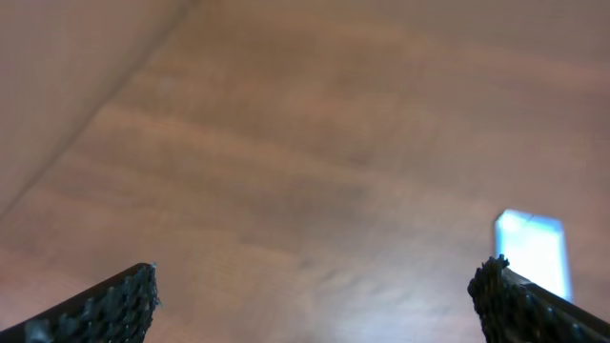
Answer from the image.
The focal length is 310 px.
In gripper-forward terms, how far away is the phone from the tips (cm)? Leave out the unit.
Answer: 26
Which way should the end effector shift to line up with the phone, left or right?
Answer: right
